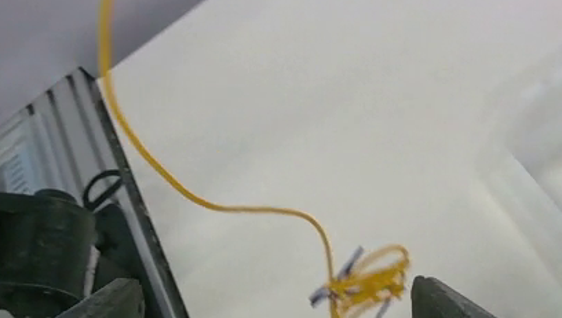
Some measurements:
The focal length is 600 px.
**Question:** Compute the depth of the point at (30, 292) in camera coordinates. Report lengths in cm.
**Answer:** 38.4 centimeters

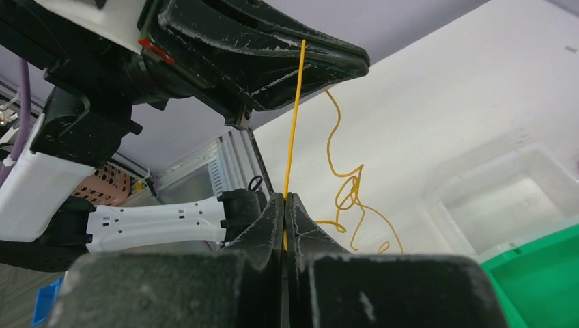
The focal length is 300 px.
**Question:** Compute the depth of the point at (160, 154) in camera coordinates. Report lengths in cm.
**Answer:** 77.1 centimeters

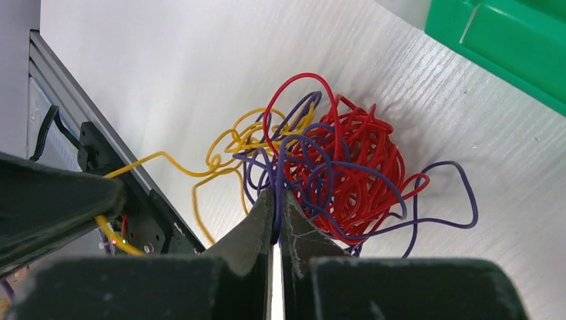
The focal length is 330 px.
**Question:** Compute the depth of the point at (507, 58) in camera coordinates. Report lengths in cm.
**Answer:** 11.1 centimeters

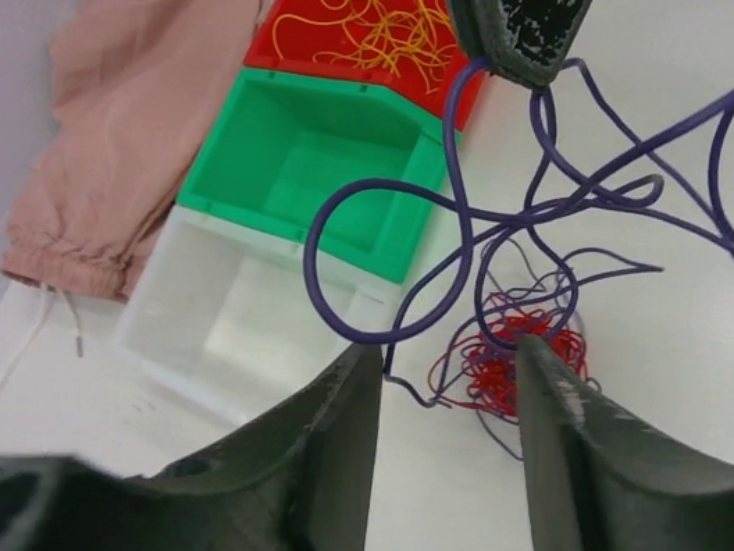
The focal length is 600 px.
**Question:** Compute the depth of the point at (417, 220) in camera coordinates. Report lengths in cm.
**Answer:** 42.3 centimeters

